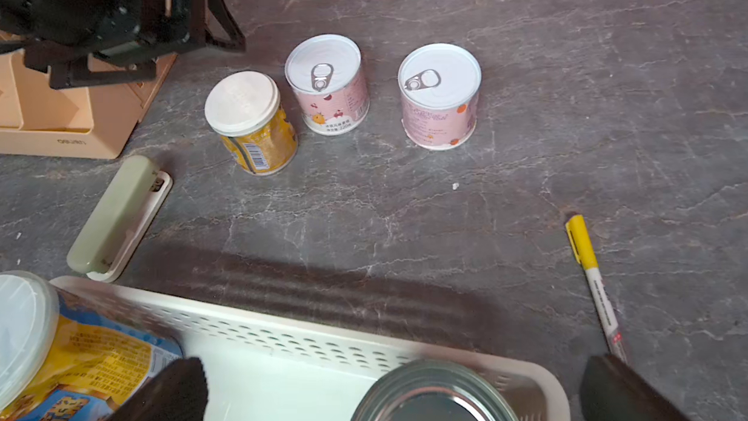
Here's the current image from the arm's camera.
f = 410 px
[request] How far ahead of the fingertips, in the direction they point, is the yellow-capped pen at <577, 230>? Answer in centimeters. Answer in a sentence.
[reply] In the gripper's forward direction, the gap from the tips to the yellow-capped pen at <577, 230> measures 21.0cm.
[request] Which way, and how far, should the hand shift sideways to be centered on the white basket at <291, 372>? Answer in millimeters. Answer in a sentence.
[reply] To line the gripper up with the white basket at <291, 372>, it needs to move 73mm to the left.
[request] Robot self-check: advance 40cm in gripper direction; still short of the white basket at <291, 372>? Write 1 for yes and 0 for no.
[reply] 0
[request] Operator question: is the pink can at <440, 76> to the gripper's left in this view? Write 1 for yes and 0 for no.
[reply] 0
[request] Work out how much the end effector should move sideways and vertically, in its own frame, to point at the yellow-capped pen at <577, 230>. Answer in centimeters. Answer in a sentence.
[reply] The sideways and vertical offset from the gripper's axis to the yellow-capped pen at <577, 230> is 15.4cm to the right and 11.6cm down.
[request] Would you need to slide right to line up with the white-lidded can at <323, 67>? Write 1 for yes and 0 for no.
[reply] 0
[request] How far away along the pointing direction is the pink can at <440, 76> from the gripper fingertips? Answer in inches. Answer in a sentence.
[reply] The approach-axis offset between the TCP and the pink can at <440, 76> is 11.9in.
